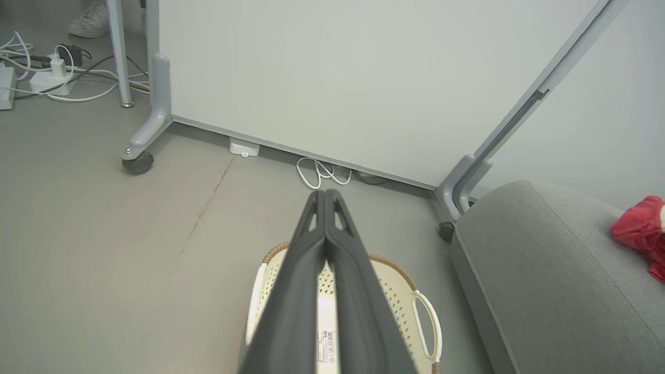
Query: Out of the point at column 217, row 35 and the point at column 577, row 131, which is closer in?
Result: The point at column 217, row 35
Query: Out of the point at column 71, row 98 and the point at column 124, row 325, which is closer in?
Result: The point at column 124, row 325
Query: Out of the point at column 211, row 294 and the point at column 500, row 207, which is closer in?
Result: The point at column 211, row 294
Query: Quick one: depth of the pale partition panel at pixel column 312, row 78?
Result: 673 mm
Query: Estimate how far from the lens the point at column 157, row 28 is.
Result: 585 mm
